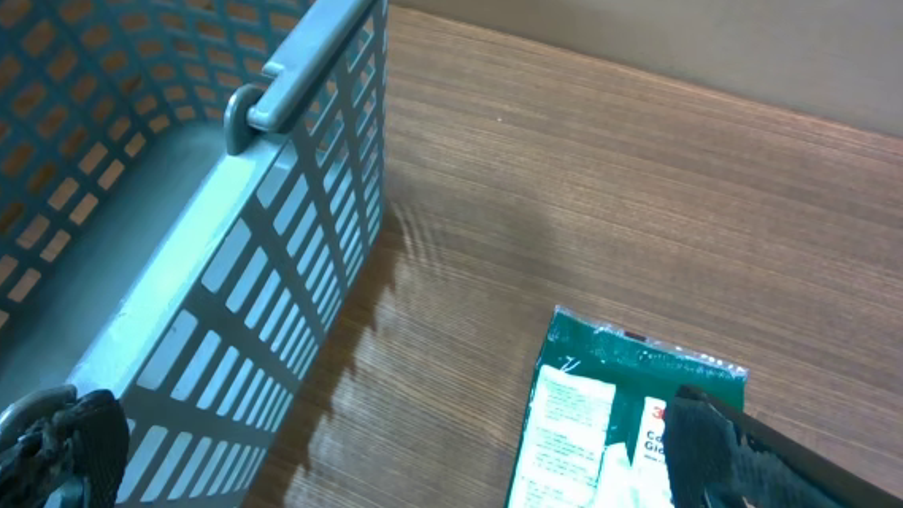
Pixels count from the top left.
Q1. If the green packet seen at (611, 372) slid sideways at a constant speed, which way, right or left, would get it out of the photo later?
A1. left

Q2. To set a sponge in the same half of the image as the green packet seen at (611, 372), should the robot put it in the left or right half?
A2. right

